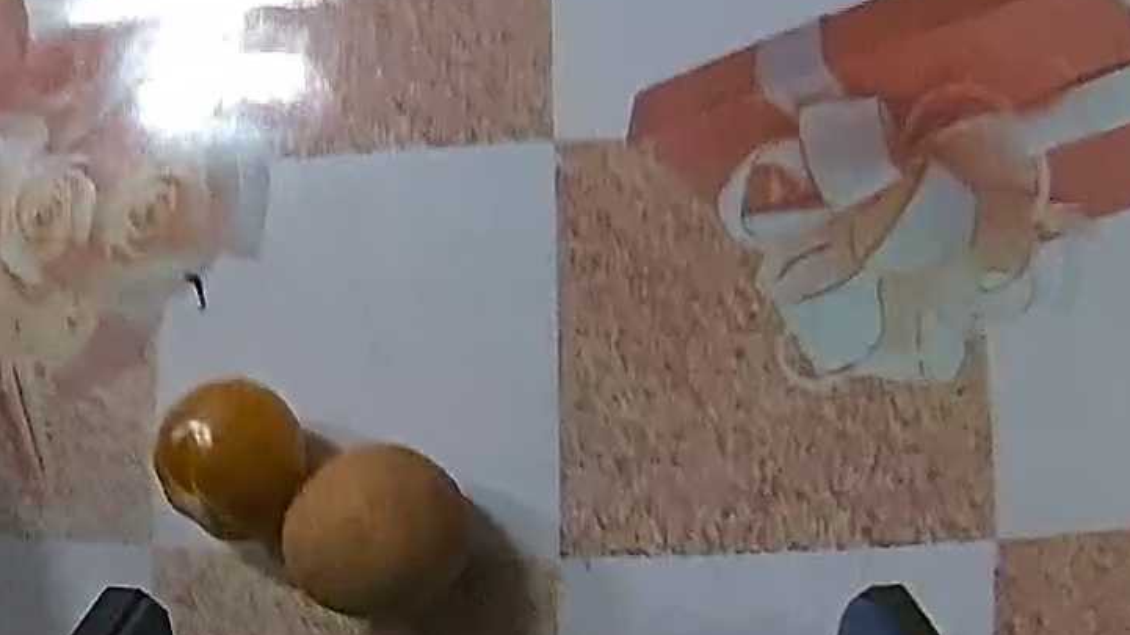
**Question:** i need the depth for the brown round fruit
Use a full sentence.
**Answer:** The scene depth at the brown round fruit is 122 millimetres.

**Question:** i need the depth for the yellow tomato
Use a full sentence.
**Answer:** The scene depth at the yellow tomato is 129 millimetres.

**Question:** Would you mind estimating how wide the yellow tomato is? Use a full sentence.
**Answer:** The yellow tomato is approximately 22 millimetres in width.

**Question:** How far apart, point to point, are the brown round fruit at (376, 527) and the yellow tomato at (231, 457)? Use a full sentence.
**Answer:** The estimated distance from the yellow tomato to the brown round fruit is 24 millimetres.

